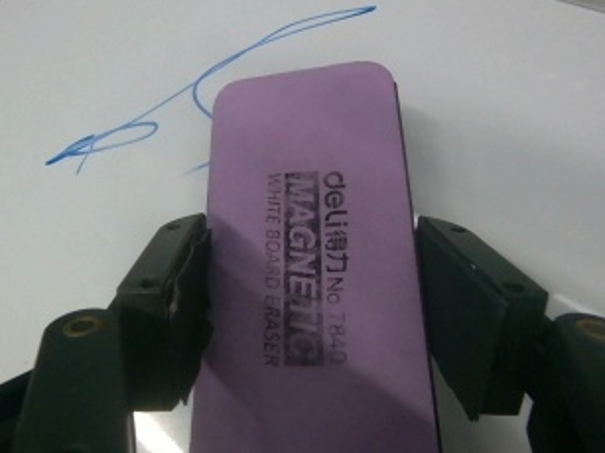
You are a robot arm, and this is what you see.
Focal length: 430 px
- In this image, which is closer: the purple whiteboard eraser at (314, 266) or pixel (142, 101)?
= purple whiteboard eraser at (314, 266)
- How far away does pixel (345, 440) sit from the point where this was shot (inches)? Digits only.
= 3
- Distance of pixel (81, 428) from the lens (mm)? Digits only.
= 45
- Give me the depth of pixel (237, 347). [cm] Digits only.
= 8
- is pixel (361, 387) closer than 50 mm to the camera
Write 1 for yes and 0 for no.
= 0
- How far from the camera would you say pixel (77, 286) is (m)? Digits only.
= 0.14
